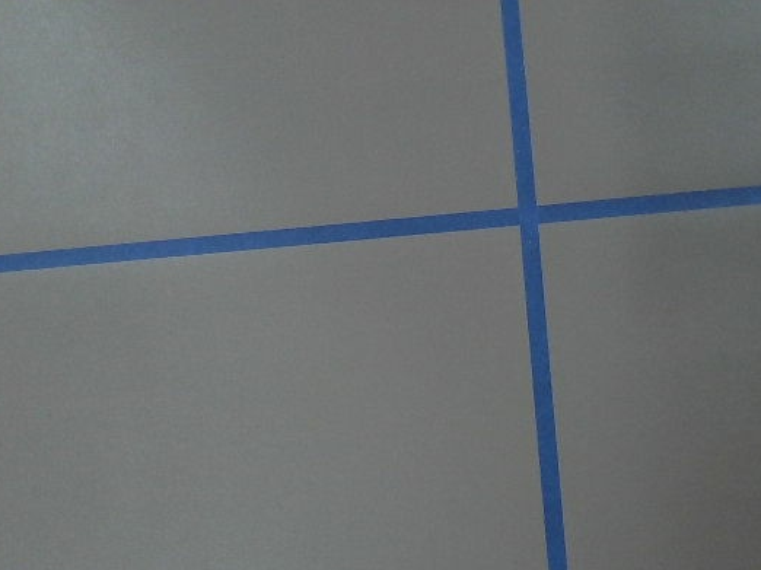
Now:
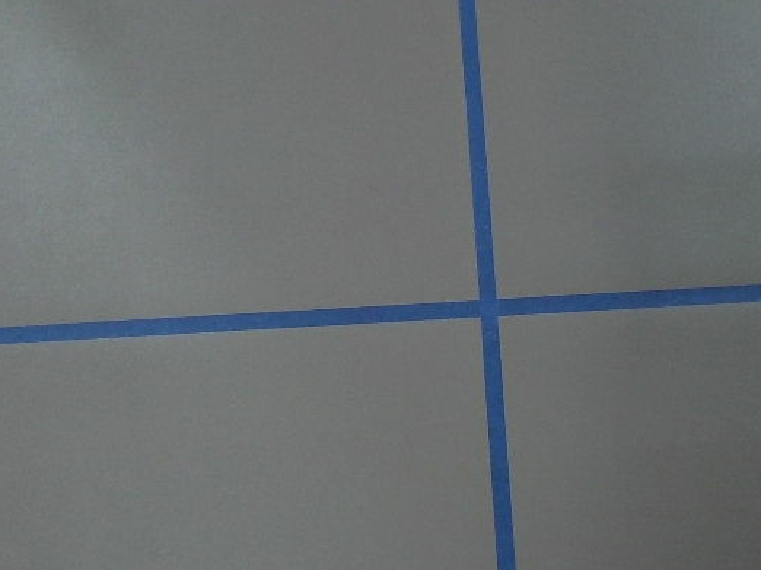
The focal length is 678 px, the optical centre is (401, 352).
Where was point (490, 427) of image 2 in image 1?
[532, 340]
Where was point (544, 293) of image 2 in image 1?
[586, 198]
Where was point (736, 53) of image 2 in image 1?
out of view
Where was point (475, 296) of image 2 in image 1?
[514, 204]
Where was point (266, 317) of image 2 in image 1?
[294, 233]
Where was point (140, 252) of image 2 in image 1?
[161, 170]
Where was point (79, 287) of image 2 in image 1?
[100, 209]
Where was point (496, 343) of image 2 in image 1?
[536, 252]
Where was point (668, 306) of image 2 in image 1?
[719, 207]
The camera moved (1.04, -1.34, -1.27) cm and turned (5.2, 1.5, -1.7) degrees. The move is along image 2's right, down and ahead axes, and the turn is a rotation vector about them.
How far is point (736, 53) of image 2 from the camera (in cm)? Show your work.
Match in image 1: out of view, so can't triangulate
Estimated depth: about 40.5 cm
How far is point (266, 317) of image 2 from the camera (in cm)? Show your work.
Match in image 1: (294, 233)
Lens distortion: small
Without the rotation = (294, 233) rotated by (-5.2, -1.5, 1.7) degrees = (280, 292)
Shift in y = 292 - 317 = -25 px
Pixels from centre = 292 - 352 = -60 px
Depth = (focal length * move down - pixels from centre * move ahead) / shift = (678 * (-1.34) - (-60) * (-1.27)) / (-25) = (-908.52 - 76.2) / (-25) = -984.72 / (-25) = 39.4 cm
